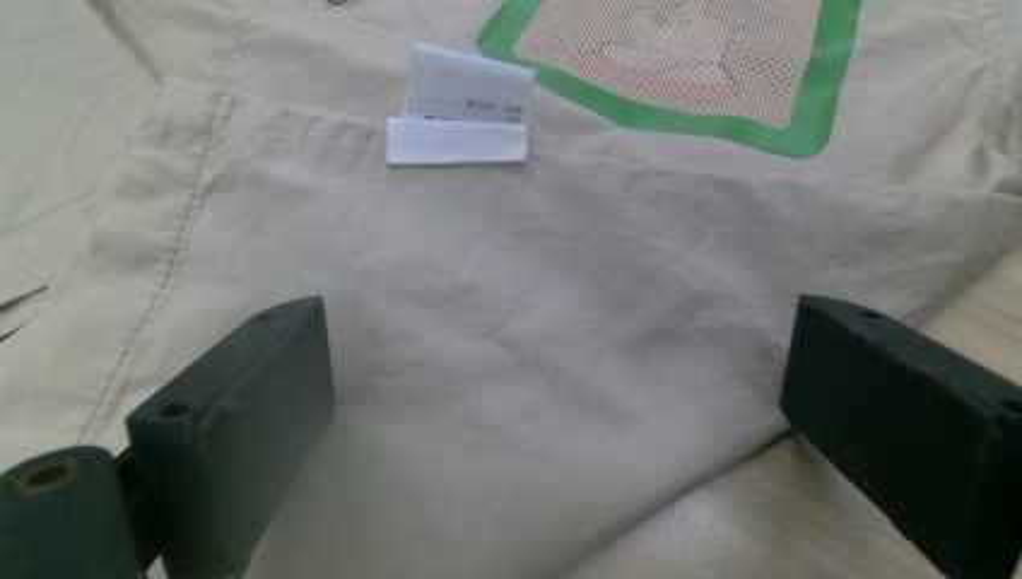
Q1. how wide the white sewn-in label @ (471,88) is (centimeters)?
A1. 1.3 cm.

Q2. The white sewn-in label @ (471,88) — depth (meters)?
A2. 0.114 m.

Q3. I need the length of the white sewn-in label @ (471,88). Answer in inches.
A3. 1.0 in.

